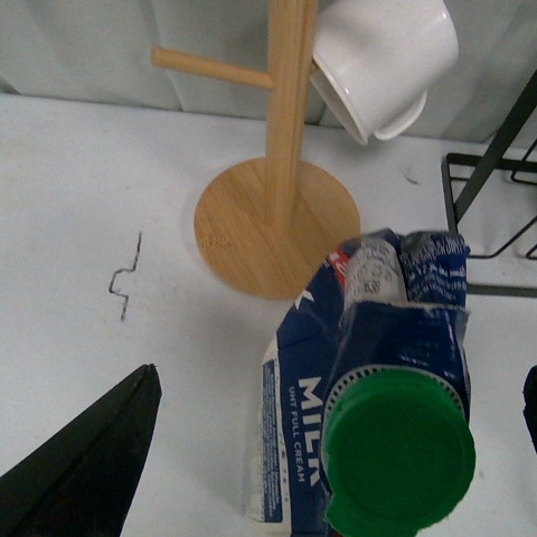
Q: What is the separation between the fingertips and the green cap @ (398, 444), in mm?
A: 23 mm
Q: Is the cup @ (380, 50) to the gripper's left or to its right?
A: Right
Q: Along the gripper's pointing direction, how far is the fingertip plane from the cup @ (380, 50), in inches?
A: 6.6 in
